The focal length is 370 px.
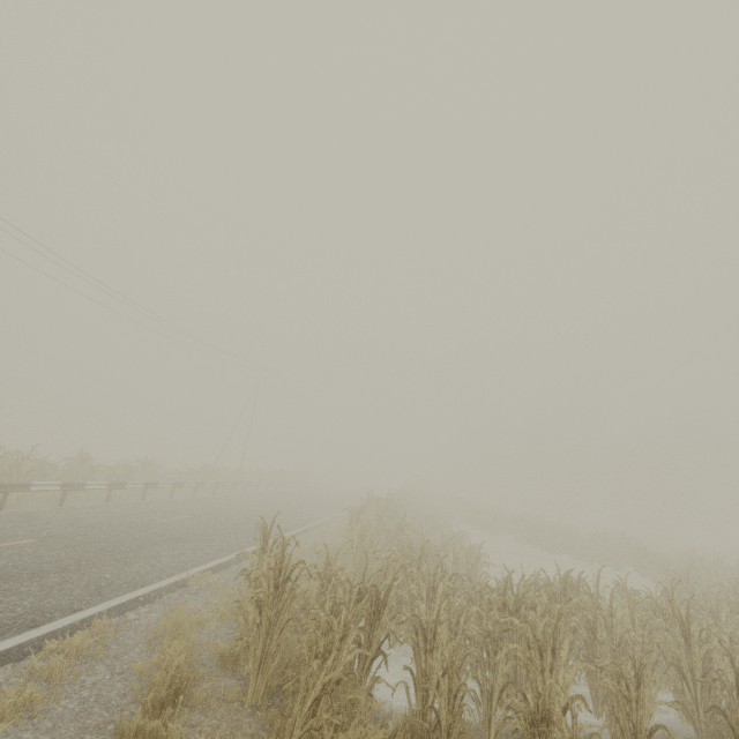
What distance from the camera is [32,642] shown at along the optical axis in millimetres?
4840

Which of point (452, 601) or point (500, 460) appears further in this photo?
point (500, 460)

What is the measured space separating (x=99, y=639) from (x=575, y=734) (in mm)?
6157

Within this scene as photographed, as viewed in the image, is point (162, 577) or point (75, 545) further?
point (75, 545)

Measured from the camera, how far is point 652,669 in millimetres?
6121

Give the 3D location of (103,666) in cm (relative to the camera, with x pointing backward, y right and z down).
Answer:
(-476, -343, 383)

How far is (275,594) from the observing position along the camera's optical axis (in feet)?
15.7

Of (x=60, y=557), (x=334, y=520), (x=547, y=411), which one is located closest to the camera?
(x=60, y=557)

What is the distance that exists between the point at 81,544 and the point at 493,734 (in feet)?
30.3

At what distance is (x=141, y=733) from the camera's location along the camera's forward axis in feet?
12.1

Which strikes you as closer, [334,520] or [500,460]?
[334,520]

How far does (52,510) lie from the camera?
38.9 feet

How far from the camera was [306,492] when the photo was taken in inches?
1315

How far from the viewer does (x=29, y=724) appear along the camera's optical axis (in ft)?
12.1

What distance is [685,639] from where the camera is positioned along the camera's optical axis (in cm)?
574

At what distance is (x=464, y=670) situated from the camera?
593cm

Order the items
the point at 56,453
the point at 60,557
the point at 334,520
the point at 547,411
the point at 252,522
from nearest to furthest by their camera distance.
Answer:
the point at 60,557
the point at 252,522
the point at 334,520
the point at 56,453
the point at 547,411
